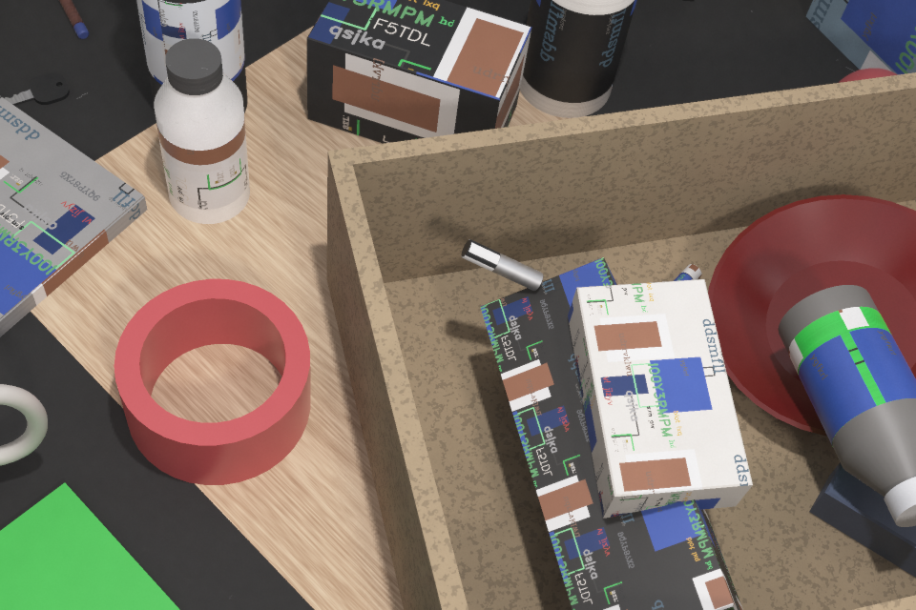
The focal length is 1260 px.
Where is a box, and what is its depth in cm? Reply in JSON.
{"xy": [656, 397], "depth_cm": 59.6}
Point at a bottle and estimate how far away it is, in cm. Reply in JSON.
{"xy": [202, 134], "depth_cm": 70.0}
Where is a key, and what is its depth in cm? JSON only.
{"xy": [43, 91], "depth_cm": 81.0}
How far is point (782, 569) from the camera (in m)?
0.68
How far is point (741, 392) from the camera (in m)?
0.73
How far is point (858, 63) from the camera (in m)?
0.89
